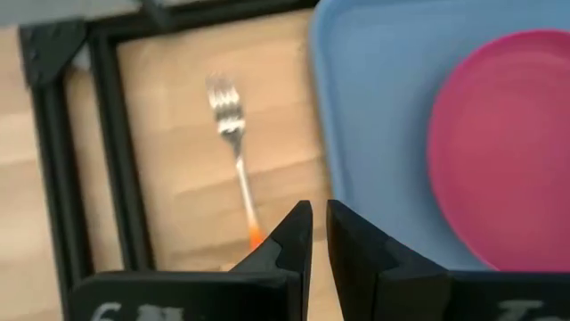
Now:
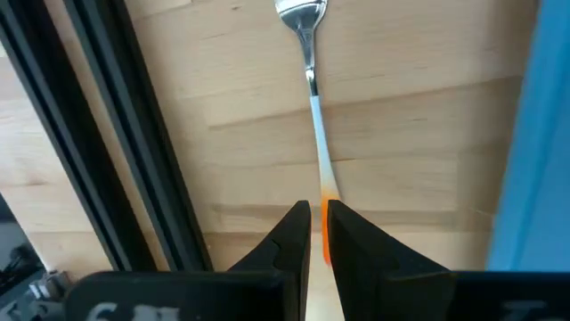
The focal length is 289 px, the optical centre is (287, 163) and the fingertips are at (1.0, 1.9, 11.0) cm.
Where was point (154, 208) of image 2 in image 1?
[129, 253]
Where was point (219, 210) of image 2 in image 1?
[176, 258]
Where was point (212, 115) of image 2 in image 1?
[176, 188]
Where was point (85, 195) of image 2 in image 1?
[61, 242]
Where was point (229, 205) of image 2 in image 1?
[185, 250]
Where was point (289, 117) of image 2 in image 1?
[225, 184]
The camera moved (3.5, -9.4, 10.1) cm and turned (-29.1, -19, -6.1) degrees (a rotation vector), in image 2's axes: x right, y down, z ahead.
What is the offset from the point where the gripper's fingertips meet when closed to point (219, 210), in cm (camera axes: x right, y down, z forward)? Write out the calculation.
Same point in image 1: (176, 258)
Lens distortion: small
Without the rotation = (176, 258) rotated by (29.1, 19, 6.1) degrees = (279, 99)
Shift in y = 99 − 210 = -111 px
Pixels from centre = 99 − 163 = -64 px
Depth = (focal length × move down − pixels from centre × move ahead) ÷ shift = (289 × (-9.4) − (-64) × 10.1) ÷ (-111) = (-2716.6 − (-646.4)) ÷ (-111) = -2070.2 ÷ (-111) = 18.7 cm
Right of the camera = (x − centre x) × depth ÷ focal length = (219 − 287) × 18.7 ÷ 289 = -4.4 cm
Down from the camera = (y − centre y) × depth ÷ focal length = (210 − 163) × 18.7 ÷ 289 = 3.0 cm
Offset = (right, down, depth) − fingertips = (-4.4, 3.0, 18.7) − (1.0, 1.9, 11.0) = (-5.4, 1.1, 7.7) cm
If I closed now, would that point be between the fingertips? no
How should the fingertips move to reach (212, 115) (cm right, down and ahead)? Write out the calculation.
Same point in image 1: (176, 188)
Lens distortion: small
Without the rotation = (176, 188) rotated by (29.1, 19, 6.1) degrees = (279, 28)
Shift in y = 28 − 115 = -87 px
Pixels from centre = 28 − 163 = -135 px
Depth = (focal length × move down − pixels from centre × move ahead) ÷ shift = (289 × (-9.4) − (-135) × 10.1) ÷ (-87) = (-2716.6 − (-1363.5)) ÷ (-87) = -1353.1 ÷ (-87) = 15.6 cm
Right of the camera = (x − centre x) × depth ÷ focal length = (212 − 287) × 15.6 ÷ 289 = -4.0 cm
Down from the camera = (y − centre y) × depth ÷ focal length = (115 − 163) × 15.6 ÷ 289 = -2.6 cm
Offset = (right, down, depth) − fingertips = (-4.0, -2.6, 15.6) − (1.0, 1.9, 11.0) = (-5.0, -4.5, 4.6) cm
If I closed now, would that point be between the fingertips? no
